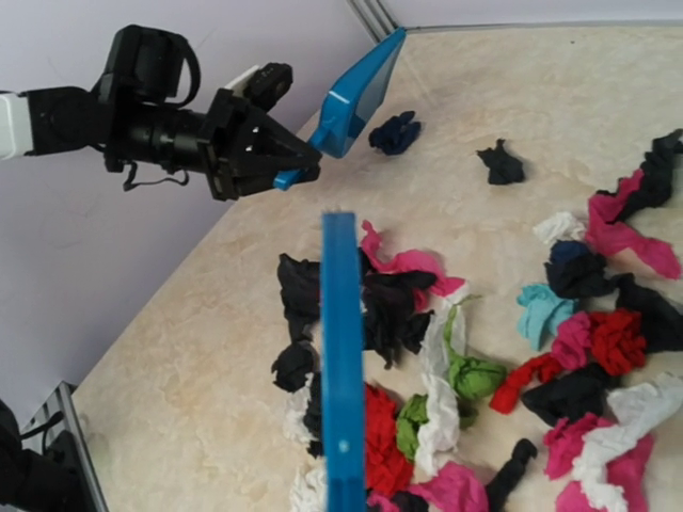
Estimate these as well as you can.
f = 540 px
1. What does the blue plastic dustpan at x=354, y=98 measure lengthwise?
146 millimeters.
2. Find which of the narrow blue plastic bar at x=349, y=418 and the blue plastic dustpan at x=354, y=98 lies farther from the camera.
The blue plastic dustpan.
